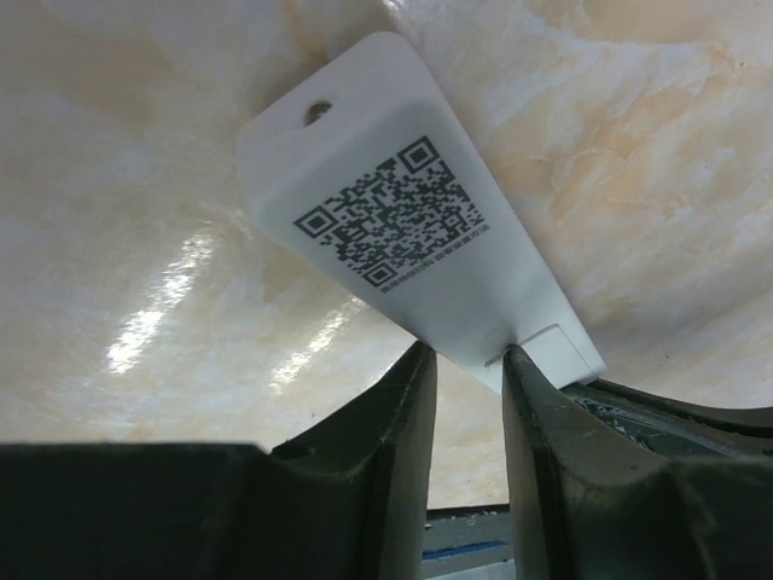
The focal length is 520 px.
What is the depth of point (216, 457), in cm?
3.4
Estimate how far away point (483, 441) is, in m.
0.26
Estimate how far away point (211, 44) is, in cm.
8.0
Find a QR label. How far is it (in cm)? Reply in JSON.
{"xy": [397, 220], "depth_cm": 9.2}
